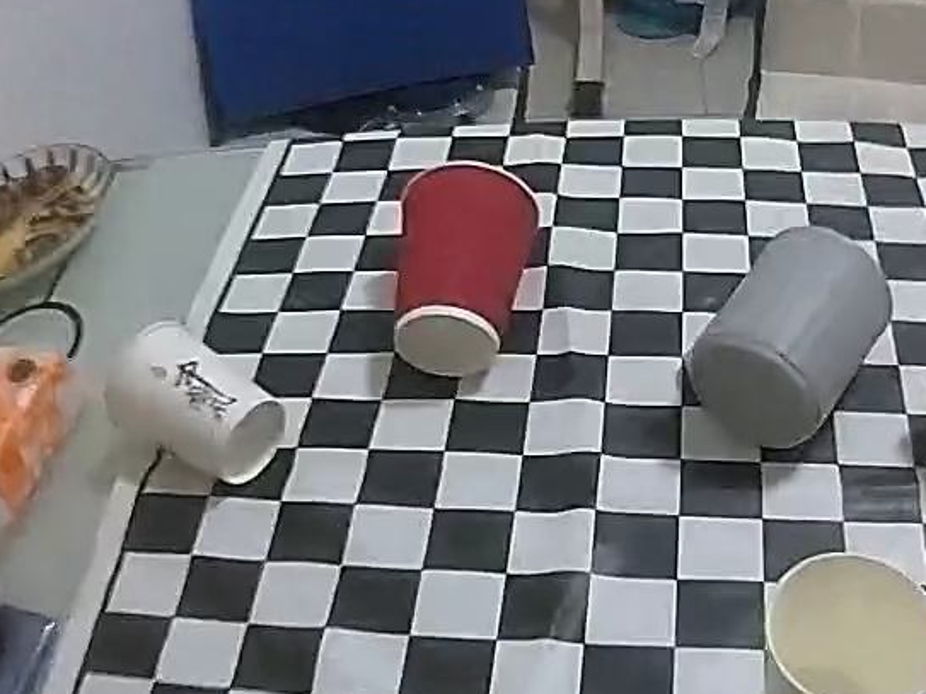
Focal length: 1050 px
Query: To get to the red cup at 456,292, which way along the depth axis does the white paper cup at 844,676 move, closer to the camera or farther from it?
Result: farther
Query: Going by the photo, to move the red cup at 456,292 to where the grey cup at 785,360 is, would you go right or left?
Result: right
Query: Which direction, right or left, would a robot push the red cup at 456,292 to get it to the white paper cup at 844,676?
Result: right
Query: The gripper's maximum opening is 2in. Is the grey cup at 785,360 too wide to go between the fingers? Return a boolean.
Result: True
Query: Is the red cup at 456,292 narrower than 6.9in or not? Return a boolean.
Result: True
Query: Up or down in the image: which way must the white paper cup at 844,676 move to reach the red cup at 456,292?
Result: up
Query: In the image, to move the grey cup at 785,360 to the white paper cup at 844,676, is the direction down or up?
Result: down
